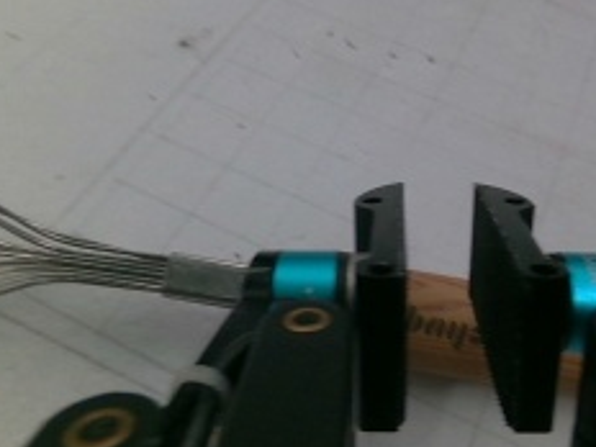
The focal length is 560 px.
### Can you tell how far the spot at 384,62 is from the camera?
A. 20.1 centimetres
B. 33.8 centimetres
A.

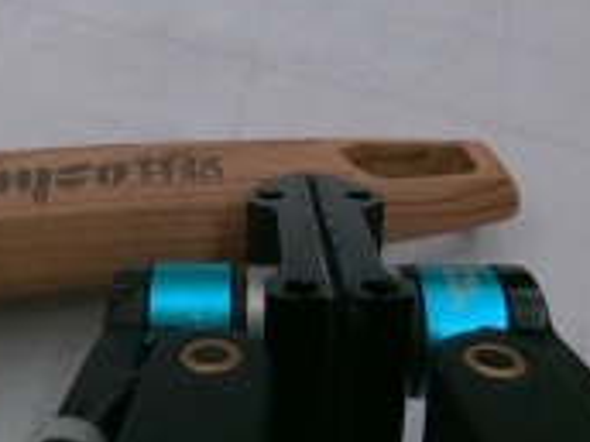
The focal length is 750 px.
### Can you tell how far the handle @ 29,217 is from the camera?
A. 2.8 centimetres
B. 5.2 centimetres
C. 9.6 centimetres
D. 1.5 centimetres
C.

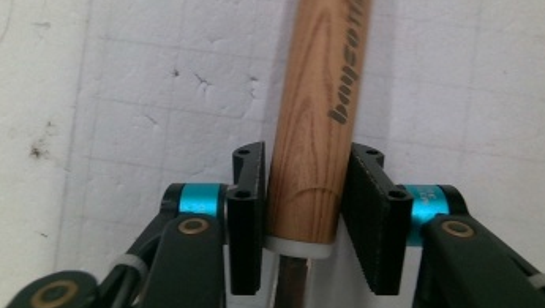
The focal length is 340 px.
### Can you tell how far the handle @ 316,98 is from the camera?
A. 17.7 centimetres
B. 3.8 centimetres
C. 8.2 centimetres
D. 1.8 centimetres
C.

